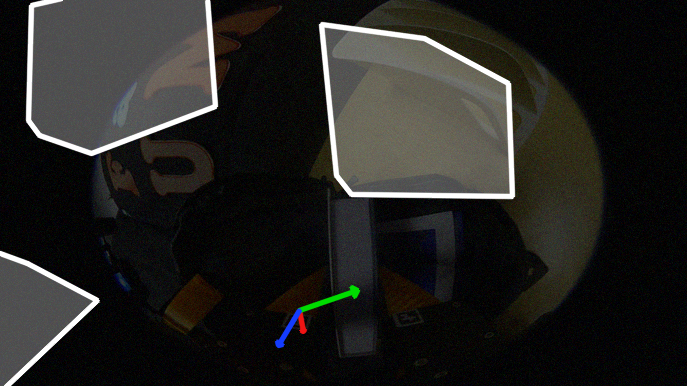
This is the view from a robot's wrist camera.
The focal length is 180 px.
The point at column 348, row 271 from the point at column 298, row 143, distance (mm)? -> ~534 millimeters
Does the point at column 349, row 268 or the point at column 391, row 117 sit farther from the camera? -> the point at column 391, row 117
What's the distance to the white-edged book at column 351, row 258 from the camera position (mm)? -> ~121 millimeters
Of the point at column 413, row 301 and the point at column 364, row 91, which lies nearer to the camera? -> the point at column 413, row 301
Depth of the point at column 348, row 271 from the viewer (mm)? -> ~118 millimeters
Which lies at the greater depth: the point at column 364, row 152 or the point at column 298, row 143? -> the point at column 298, row 143
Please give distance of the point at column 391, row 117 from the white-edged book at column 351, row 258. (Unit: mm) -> ~331 millimeters
